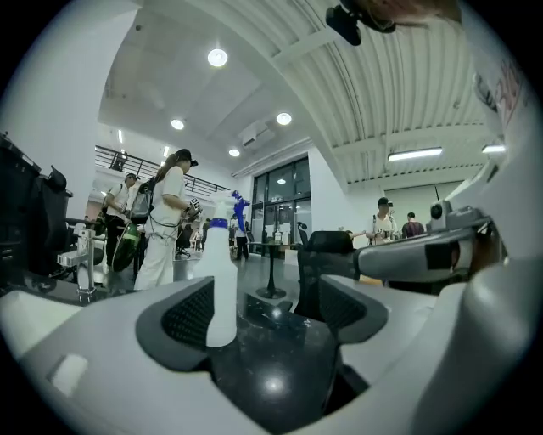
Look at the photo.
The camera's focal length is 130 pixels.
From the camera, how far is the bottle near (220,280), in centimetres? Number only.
18.0
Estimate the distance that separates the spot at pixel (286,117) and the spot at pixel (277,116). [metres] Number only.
0.282
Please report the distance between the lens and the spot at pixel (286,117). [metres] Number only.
3.586
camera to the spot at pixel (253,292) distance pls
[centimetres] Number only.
171.7
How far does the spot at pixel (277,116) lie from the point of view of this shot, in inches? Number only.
140.0
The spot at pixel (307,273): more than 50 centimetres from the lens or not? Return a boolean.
True
